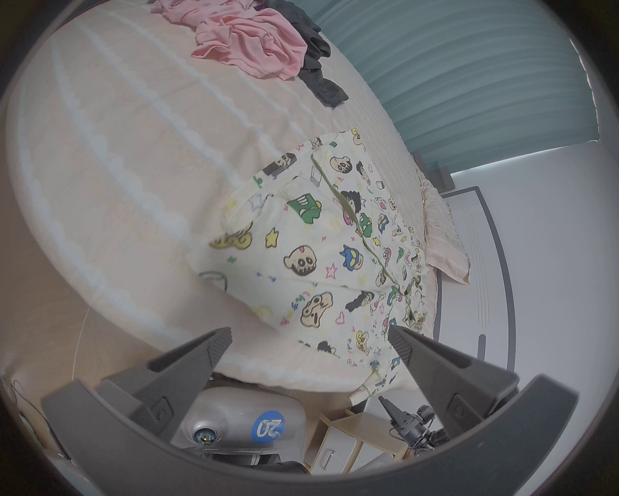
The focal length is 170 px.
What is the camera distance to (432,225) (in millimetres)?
750

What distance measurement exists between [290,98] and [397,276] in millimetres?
459

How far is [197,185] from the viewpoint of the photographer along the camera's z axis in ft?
0.432

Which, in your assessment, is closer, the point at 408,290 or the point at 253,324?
the point at 253,324

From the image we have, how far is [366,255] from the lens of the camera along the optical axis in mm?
296

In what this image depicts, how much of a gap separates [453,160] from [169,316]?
2.106 m

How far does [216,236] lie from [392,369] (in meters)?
0.446

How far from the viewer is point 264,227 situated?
6.41 inches

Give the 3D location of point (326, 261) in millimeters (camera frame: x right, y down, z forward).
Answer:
(23, 18, 225)

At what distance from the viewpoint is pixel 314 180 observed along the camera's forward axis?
0.232 meters

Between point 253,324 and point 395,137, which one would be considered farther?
point 395,137

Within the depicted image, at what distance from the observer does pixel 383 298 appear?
327 millimetres

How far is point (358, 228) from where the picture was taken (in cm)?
28.6

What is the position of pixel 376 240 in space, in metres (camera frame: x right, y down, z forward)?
(0.140, -0.016, 0.332)

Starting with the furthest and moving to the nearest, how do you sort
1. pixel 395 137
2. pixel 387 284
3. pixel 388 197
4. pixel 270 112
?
pixel 395 137, pixel 388 197, pixel 387 284, pixel 270 112

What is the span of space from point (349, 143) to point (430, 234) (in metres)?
0.673

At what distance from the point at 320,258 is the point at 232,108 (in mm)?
228

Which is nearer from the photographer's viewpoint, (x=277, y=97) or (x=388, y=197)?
(x=277, y=97)

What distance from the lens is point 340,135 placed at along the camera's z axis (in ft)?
1.040

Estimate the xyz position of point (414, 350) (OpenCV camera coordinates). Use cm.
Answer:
(5.0, 4.8, 6.3)

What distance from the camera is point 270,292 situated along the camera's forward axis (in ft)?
0.511

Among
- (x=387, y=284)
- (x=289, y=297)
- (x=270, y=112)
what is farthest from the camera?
(x=387, y=284)

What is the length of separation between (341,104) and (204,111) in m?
0.404
